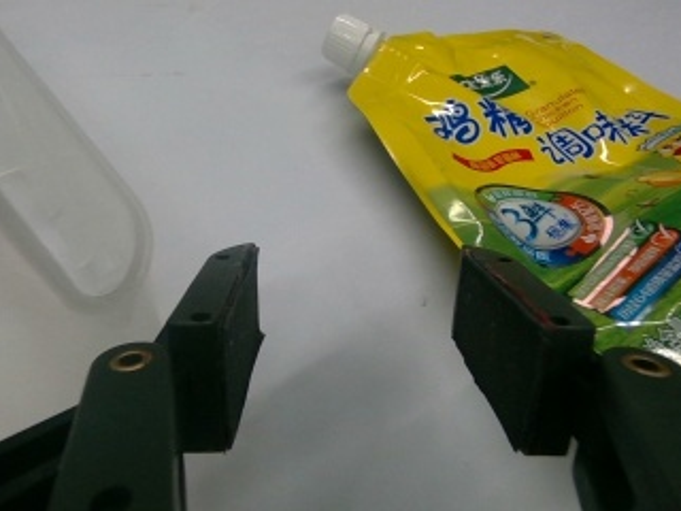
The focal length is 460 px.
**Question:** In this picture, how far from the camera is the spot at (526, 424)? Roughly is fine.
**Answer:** 7 cm

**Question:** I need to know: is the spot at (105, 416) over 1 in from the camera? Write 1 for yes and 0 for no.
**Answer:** 1

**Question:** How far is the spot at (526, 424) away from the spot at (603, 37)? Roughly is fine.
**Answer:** 27 cm

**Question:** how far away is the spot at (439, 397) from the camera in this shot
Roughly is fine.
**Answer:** 12 cm

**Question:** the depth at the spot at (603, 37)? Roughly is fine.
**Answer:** 26 cm

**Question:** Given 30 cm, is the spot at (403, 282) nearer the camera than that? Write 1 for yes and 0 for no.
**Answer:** 1

